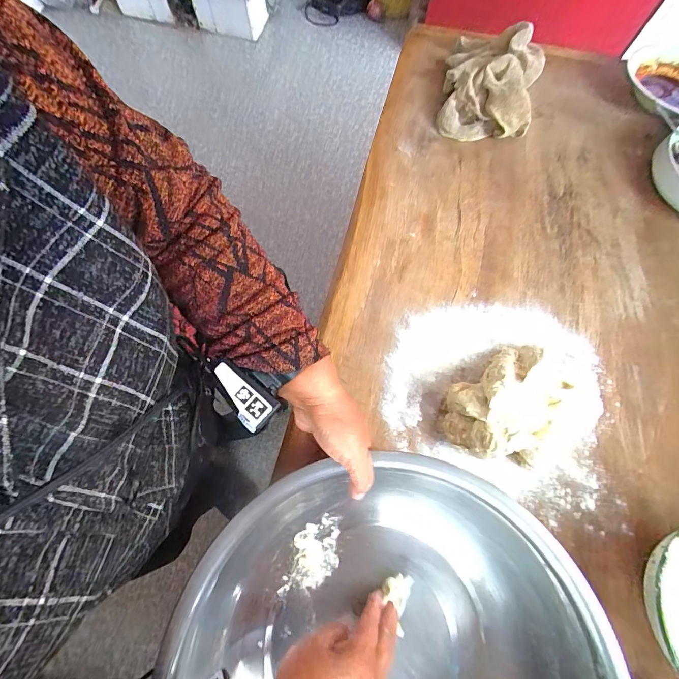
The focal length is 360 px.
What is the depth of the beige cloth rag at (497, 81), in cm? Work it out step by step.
Endpoints: (519, 22), (519, 137)
Actual size ≈ 21.3 cm
Size in the image = 137 - 22 = 115 px
Distance = focal length · actual size / size in the image = 360 · 21.3 / 115 = 66.7 cm
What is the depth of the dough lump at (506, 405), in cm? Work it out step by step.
Endpoints: (537, 346), (472, 455)
Actual size ≈ 16.1 cm
Size in the image = √((537 - 472)² + (455 - 346)²) = 127 px
Distance = focal length · actual size / size in the image = 360 · 16.1 / 127 = 45.6 cm
